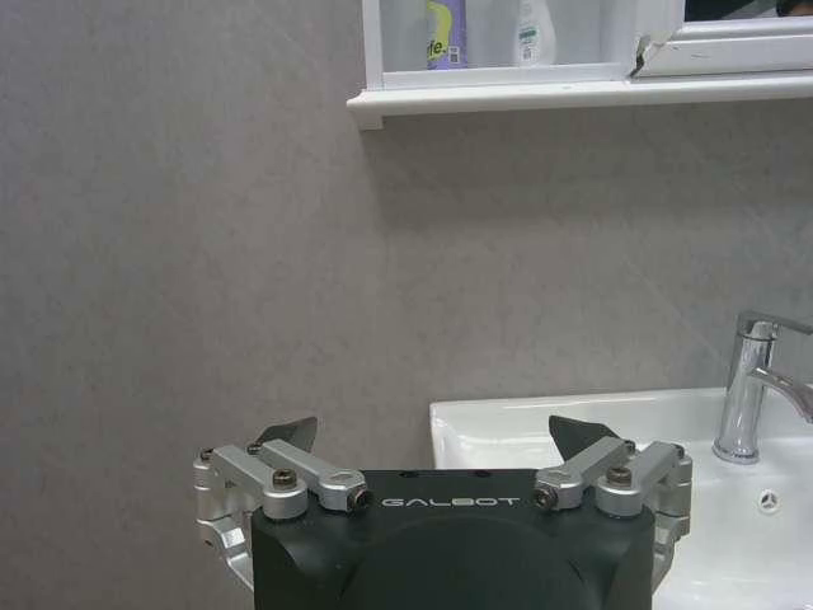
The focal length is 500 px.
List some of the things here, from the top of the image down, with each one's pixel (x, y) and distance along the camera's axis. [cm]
- white plastic bottle: [535, 42]; 53.8 cm
- purple and yellow bottle: [446, 48]; 53.6 cm
- white wall cabinet: [611, 52]; 56.4 cm
- chrome faucet: [751, 371]; 60.2 cm
- white ceramic sink: [748, 545]; 59.2 cm

